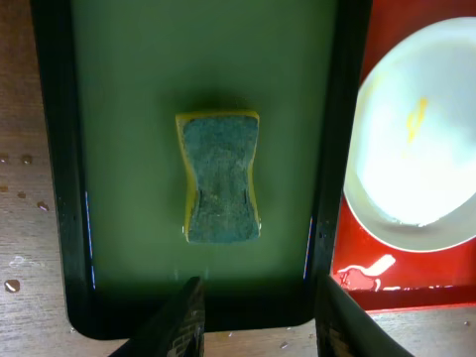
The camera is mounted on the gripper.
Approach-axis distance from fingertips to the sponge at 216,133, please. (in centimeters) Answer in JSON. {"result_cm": 13.2}
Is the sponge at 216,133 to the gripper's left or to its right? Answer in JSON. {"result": "left"}
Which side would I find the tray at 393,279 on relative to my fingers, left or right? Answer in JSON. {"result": "right"}
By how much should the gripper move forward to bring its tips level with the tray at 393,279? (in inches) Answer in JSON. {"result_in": 6.5}
